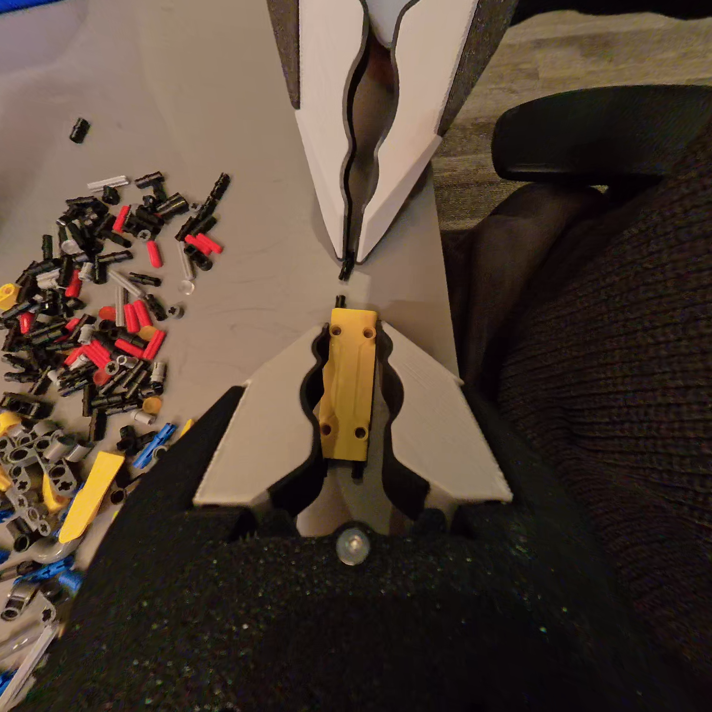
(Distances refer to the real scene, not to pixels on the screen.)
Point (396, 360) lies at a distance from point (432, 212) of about eleven centimetres.
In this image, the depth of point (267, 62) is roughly twenty centimetres.
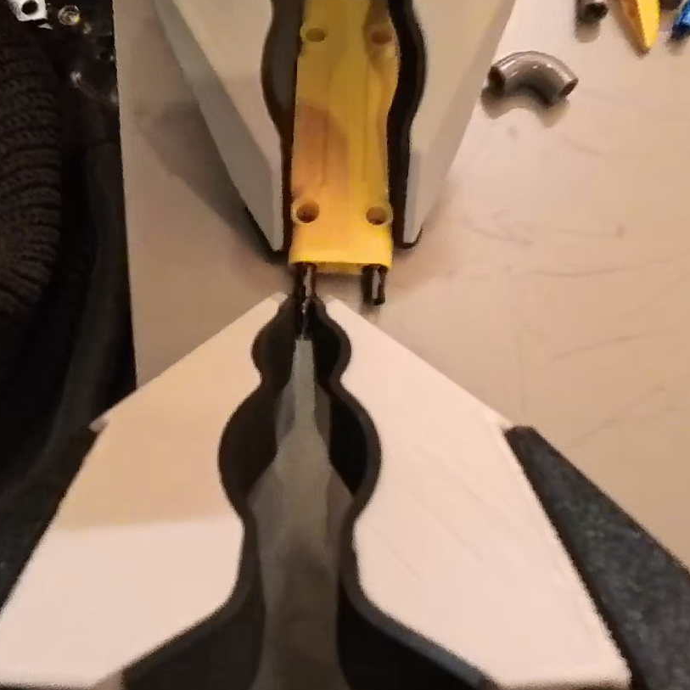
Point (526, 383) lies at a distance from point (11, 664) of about twelve centimetres.
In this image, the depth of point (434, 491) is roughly nine centimetres.
